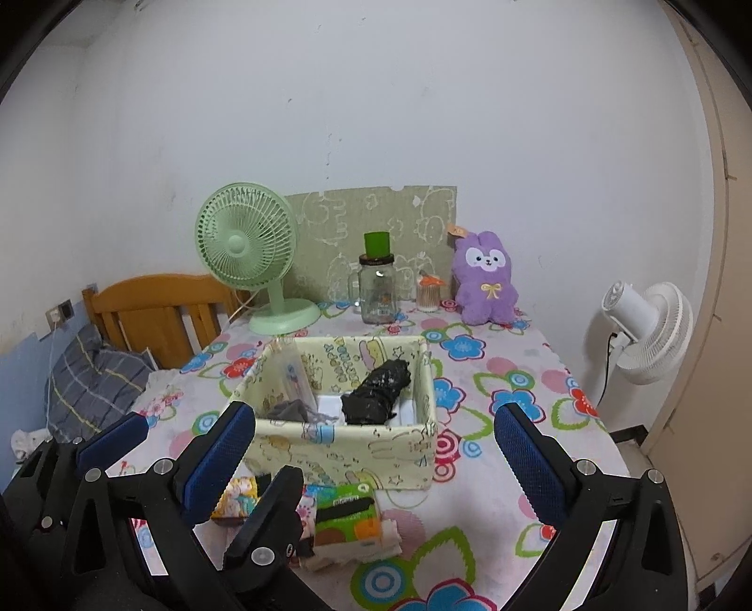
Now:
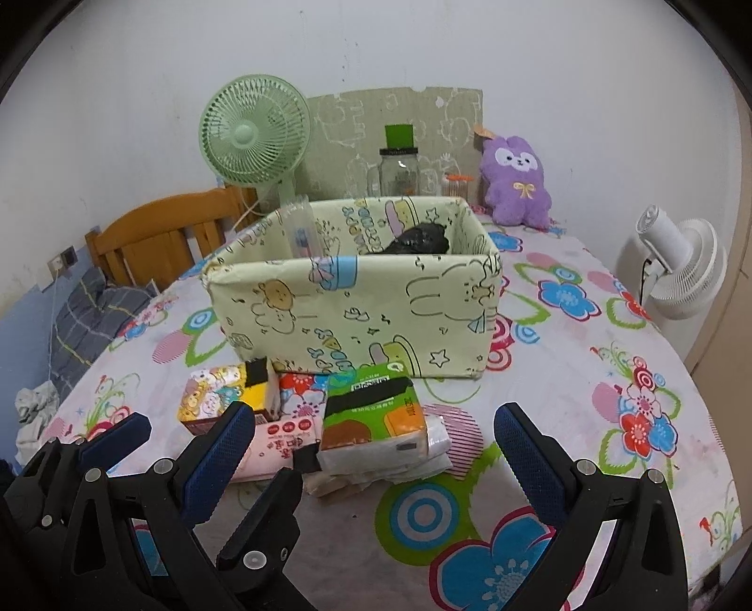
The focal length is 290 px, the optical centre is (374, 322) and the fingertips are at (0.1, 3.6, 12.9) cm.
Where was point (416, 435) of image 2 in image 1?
[374, 539]
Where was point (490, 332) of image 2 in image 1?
[432, 463]
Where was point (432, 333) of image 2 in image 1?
[388, 467]
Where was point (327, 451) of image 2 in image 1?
[318, 547]
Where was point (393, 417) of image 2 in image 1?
[360, 527]
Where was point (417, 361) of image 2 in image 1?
[379, 481]
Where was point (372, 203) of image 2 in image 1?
[349, 341]
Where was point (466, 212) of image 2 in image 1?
[423, 359]
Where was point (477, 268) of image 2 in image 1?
[417, 434]
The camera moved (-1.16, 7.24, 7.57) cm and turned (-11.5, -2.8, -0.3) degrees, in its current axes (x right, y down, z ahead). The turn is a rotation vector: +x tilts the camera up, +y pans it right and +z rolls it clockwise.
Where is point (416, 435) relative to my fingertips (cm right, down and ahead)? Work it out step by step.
Same point in image 1: (374, 539)
Lens distortion: too large to triangulate
Estimated depth ≈ 12.7 cm
Right of the camera ≈ 2.0 cm
Down from the camera ≈ 5.3 cm
Offset = (right, down, depth) − fingertips = (2.0, 5.3, 12.7) − (0.1, 3.6, 12.9) = (1.9, 1.7, -0.2) cm
Is that point where the fingertips would close? maybe
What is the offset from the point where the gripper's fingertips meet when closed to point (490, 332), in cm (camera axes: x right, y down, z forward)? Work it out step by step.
Same point in image 1: (432, 463)
Lens distortion: too large to triangulate
Estimated depth ≈ 17.3 cm
Right of the camera ≈ 7.4 cm
Down from the camera ≈ 0.6 cm
Offset = (right, down, depth) − fingertips = (7.4, 0.6, 17.3) − (0.1, 3.6, 12.9) = (7.3, -3.0, 4.4) cm
Is that point where the fingertips would close? no
